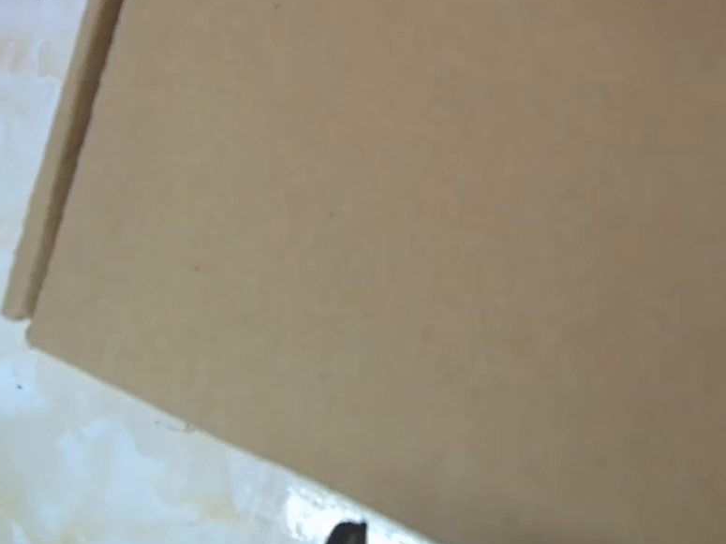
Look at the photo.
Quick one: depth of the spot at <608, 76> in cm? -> 7.7
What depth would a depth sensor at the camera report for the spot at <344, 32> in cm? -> 9.7
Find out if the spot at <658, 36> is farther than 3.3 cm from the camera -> Yes.
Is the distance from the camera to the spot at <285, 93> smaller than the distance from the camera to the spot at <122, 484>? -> Yes.
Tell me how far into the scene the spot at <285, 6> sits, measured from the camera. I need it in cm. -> 10.3
